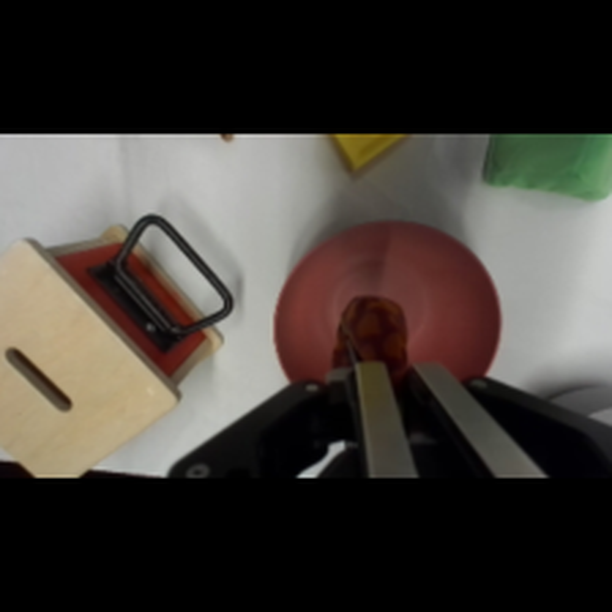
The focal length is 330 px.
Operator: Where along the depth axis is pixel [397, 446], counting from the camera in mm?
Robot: Approximately 78 millimeters
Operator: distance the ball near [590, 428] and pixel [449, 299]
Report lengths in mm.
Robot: The camera can't see the ball from here.
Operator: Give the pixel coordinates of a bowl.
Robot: [438, 293]
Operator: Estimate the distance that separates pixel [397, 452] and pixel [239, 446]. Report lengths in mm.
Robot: Approximately 39 millimeters
